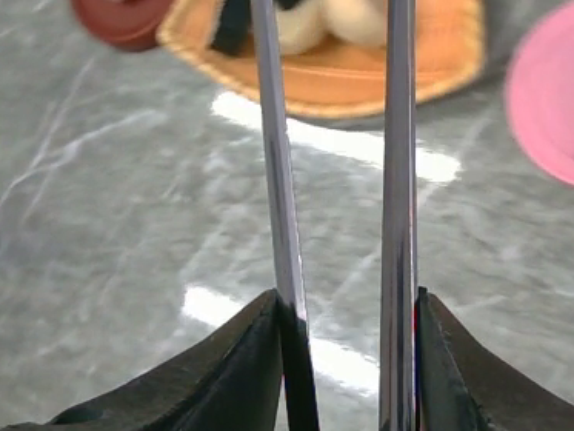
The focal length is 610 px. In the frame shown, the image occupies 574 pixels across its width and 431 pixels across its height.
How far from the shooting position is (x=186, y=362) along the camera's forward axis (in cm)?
10.0

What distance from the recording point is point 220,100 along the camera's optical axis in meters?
0.475

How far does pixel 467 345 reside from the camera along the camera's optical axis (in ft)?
0.334

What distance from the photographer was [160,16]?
1.580 feet

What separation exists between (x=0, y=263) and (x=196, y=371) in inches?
20.34

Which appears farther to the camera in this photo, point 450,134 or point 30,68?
point 30,68

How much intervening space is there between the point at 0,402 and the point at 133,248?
0.186 metres

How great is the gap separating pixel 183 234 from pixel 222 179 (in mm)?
53

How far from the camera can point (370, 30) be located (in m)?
0.375

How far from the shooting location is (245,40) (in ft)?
1.356

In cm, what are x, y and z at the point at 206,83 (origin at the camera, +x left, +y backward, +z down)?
(6.0, -48.1, -10.1)

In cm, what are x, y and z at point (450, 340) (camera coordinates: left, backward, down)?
(-2.9, -10.3, 2.2)

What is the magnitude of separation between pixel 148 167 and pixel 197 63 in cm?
10.0

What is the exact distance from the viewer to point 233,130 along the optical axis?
1.539 feet

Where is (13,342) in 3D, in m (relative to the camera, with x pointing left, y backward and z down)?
(0.231, -0.545, 0.108)

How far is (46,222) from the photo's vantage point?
53.8cm

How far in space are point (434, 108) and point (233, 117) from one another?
0.154m

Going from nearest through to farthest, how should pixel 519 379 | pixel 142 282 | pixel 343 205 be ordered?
pixel 519 379, pixel 343 205, pixel 142 282

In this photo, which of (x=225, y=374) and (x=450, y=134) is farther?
(x=450, y=134)

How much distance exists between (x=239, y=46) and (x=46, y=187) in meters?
0.227

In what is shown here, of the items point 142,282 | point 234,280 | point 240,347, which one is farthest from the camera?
point 142,282

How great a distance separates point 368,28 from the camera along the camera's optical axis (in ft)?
1.229

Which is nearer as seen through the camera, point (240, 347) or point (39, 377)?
point (240, 347)
